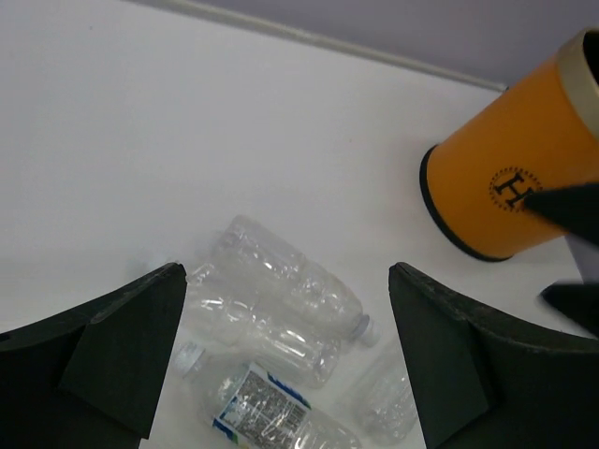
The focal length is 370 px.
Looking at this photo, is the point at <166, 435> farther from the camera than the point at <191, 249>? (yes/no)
no
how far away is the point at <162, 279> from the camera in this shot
I'd say 0.126 m.
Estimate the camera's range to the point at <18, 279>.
Depth: 0.332 m.
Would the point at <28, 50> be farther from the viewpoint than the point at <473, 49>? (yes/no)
no
